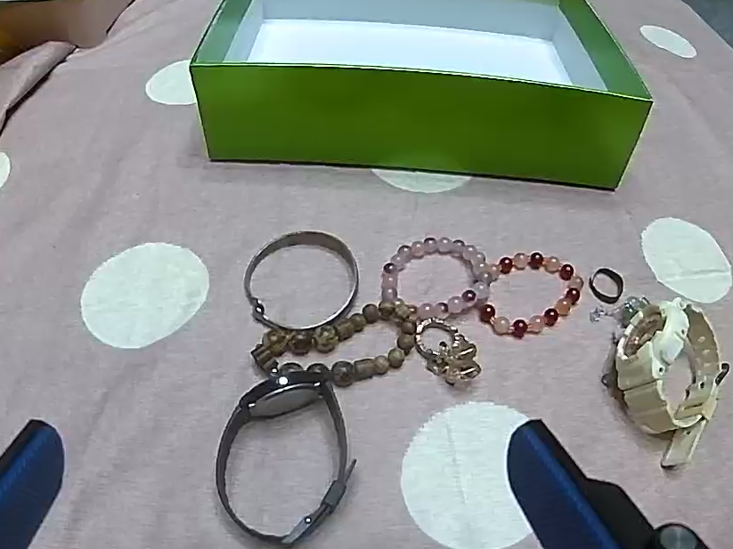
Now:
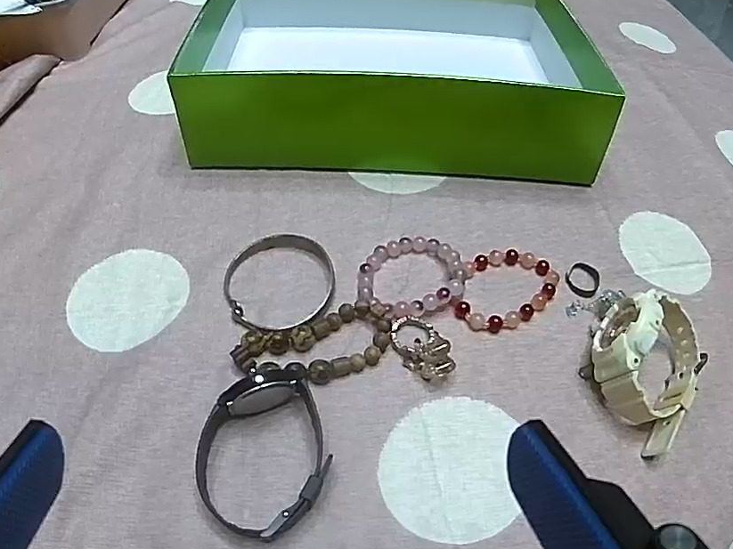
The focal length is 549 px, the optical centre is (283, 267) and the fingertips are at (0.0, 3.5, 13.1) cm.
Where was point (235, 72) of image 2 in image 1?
[257, 63]
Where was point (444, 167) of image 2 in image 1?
[470, 167]
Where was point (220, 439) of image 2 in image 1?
[240, 440]
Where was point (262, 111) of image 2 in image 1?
[285, 104]
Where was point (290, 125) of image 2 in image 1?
[314, 118]
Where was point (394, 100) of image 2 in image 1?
[419, 97]
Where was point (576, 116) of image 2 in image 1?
[601, 118]
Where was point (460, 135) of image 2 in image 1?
[486, 134]
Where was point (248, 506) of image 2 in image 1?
[267, 511]
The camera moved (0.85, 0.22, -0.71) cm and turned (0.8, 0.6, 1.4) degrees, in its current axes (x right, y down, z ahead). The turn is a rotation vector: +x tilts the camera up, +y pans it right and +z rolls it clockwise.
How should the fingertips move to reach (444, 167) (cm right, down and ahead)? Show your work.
Match in image 1: (470, 167)
Lens distortion: too large to triangulate
Estimated depth ≈ 33.0 cm
Right of the camera ≈ 10.1 cm
Down from the camera ≈ -6.3 cm
From the fingertips = (right, down, depth) - fingertips = (10.1, -6.3, 33.0) - (0.0, 3.5, 13.1) = (10.1, -9.8, 19.9) cm
Between the fingers? no
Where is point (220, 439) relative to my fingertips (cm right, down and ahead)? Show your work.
Match in image 1: (240, 440)
Lens distortion: small
With the camera's turn undone = (240, 440) rotated by (-0.8, -0.6, -1.4) degrees = (238, 450)
Shift in x = 238 - 220 = 18 px
Pixels from centre = 238 - 283 = -45 px
Depth = (focal length * move right - pixels from centre * move ahead) / shift = (549 * 0.85 - (-45) * (-0.71)) / 18 = (466.65 - 31.95) / 18 = 434.7 / 18 = 24.1 cm
Right of the camera ≈ -2.9 cm
Down from the camera ≈ 7.9 cm
From the fingertips = (right, down, depth) - fingertips = (-2.9, 7.9, 24.1) - (0.0, 3.5, 13.1) = (-2.9, 4.4, 11.0) cm
Between the fingers? no
